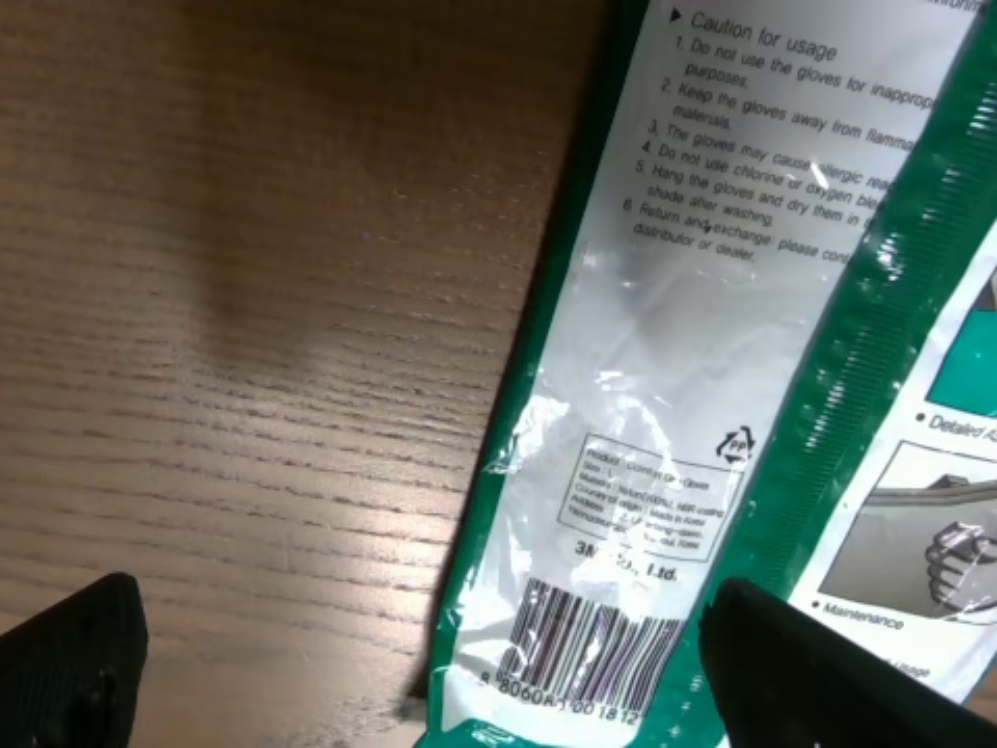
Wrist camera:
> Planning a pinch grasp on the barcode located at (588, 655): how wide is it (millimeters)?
35 mm
